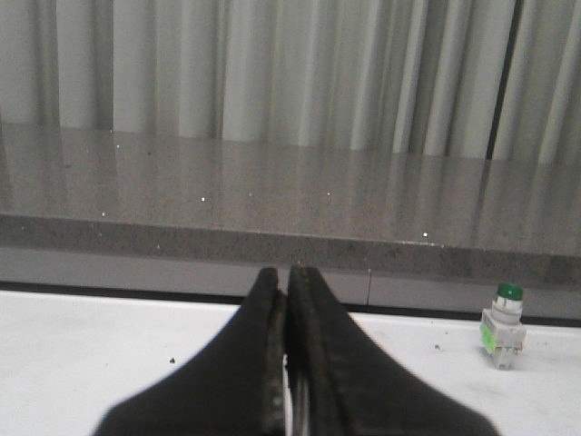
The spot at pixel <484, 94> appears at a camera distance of 108.7 centimeters.
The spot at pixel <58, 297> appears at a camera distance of 53.2 centimeters.
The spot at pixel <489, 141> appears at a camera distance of 112.5 centimeters.
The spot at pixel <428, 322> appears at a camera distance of 53.5 centimeters.
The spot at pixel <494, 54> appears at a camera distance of 105.6 centimeters.
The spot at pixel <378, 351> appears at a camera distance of 7.8 centimeters.
